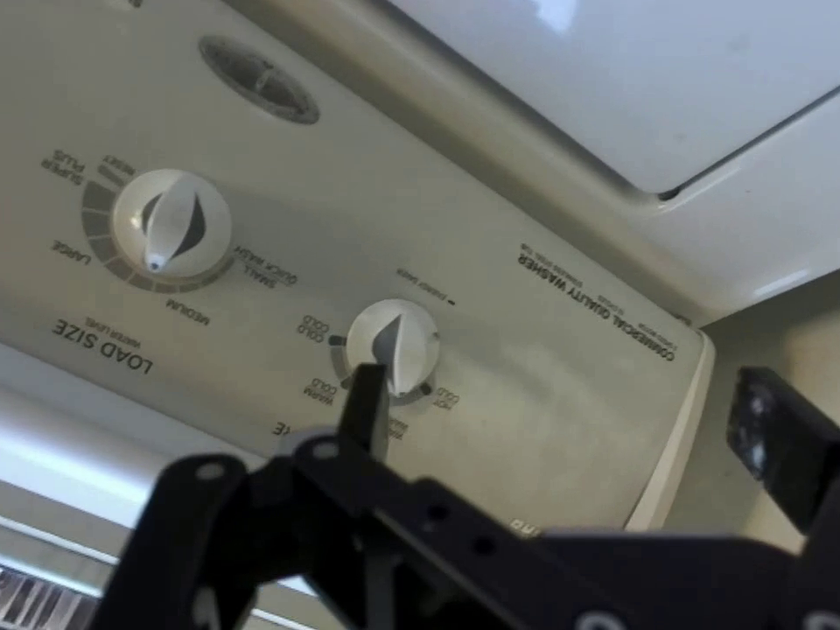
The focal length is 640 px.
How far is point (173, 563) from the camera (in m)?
0.087
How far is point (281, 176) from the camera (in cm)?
24.8
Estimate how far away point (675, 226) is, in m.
0.313
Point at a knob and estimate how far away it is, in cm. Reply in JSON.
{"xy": [394, 335], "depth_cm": 25.4}
